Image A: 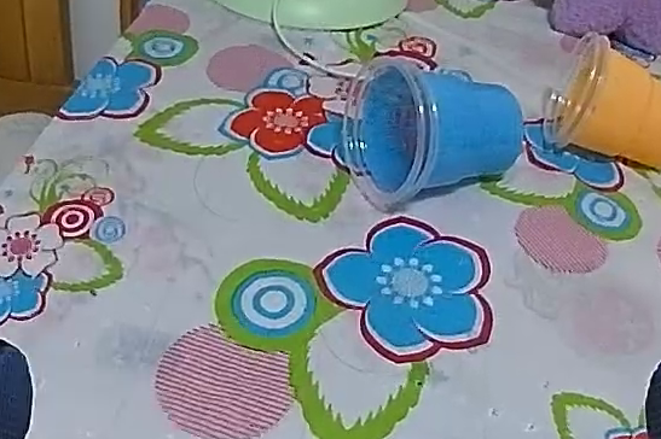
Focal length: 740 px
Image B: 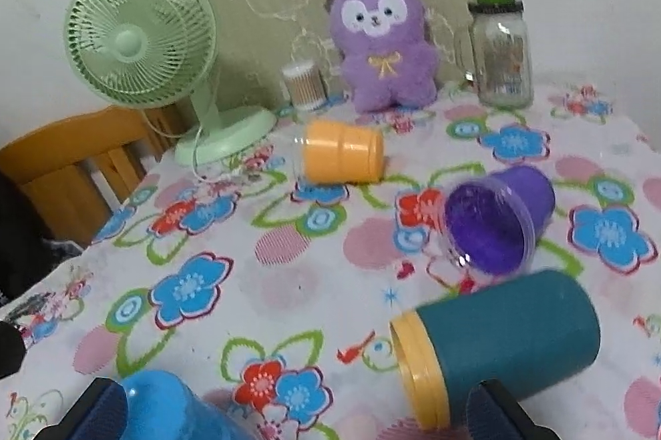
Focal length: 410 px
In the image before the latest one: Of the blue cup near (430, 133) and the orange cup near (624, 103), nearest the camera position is the blue cup.
